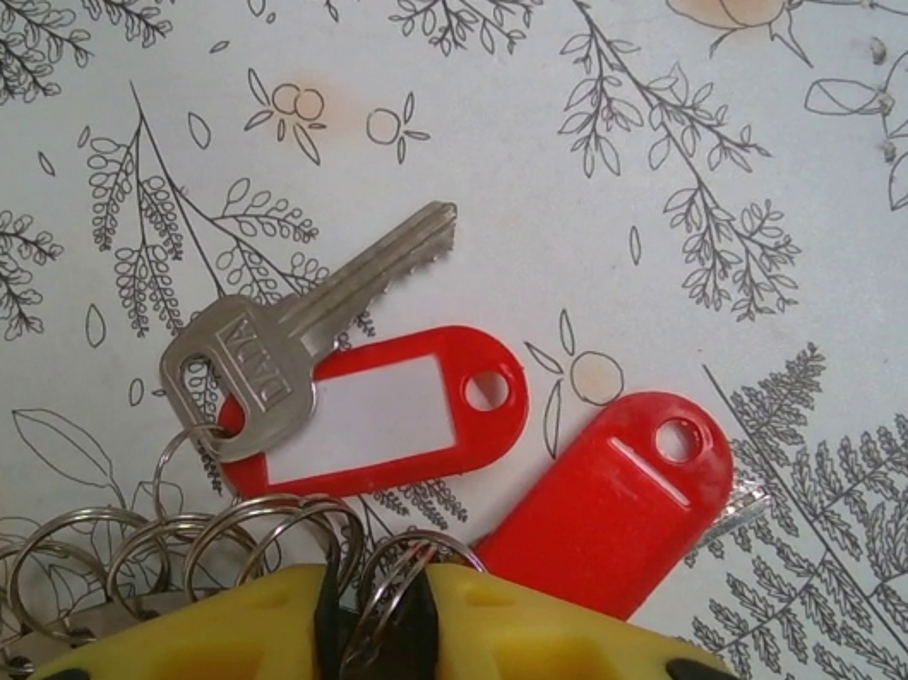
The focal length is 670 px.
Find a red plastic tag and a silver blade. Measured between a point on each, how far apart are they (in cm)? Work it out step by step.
Red plastic tag: pixel (612, 516), depth ≈ 9.8 cm
Silver blade: pixel (316, 316), depth ≈ 10.5 cm
Offset across the image ≈ 5.3 cm
Depth offset = 10.5 - 9.8 = 0.7 cm
Straight-line distance = √(offset across the image² + depth offset²) = √(5.3² + 0.7²) = 5.3 cm
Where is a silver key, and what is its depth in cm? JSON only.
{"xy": [262, 350], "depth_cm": 10.5}
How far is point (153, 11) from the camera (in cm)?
11.3
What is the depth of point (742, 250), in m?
0.101
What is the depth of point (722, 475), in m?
0.097
